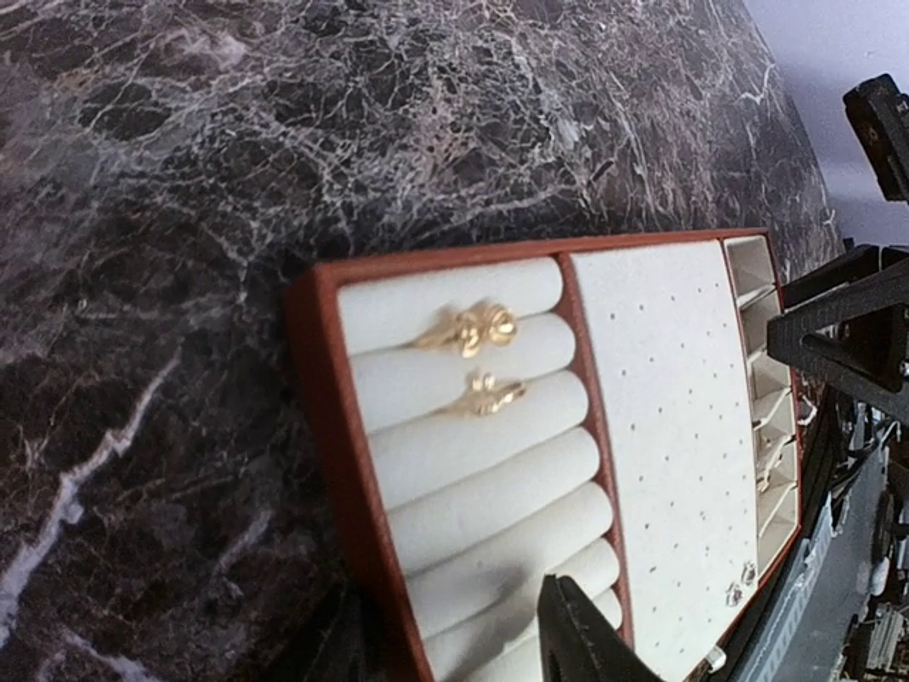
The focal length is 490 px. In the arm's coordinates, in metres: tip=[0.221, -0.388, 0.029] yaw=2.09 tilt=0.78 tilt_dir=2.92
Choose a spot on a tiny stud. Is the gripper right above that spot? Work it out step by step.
Tiny stud: pixel (746, 573)
Where the gripper would land: (454, 601)
Offset right in the picture ≈ 0.132 m
Offset up in the picture ≈ -0.031 m, after correcting for the viewing angle (in raw pixels, the point is above the landing spot)
Picture right, in the arm's axes = (cos(yaw), sin(yaw)) = (cos(2.09), sin(2.09)) = (-0.496, 0.868)
Picture up, in the arm's axes = (-sin(yaw), cos(yaw)) = (-0.868, -0.496)
Move = offset right × picture right + offset up × picture up = 0.132 × (-0.496, 0.868) + (-0.031) × (-0.868, -0.496) = (-0.039, 0.130) m
Target = tip + move = (0.221, -0.388) + (-0.039, 0.130) = (0.182, -0.258) m
Distance to move = √((-0.039)² + 0.130²) = 0.136 m
Lined up (within 0.02 m)? 0.136 ≥ 0.02, so no
